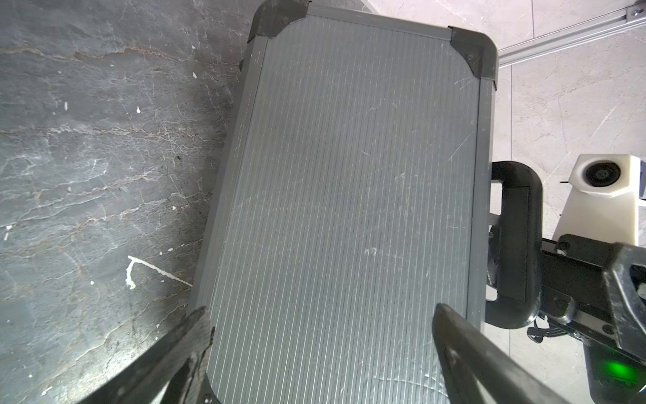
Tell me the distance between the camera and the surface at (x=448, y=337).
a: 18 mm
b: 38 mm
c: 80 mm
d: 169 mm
c
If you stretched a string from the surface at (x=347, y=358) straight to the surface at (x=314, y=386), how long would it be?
29 mm
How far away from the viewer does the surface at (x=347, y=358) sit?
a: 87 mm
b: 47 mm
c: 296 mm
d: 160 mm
d
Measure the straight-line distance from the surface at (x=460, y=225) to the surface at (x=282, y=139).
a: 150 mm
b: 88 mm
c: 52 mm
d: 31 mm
a
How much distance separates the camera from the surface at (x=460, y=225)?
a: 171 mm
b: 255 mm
a
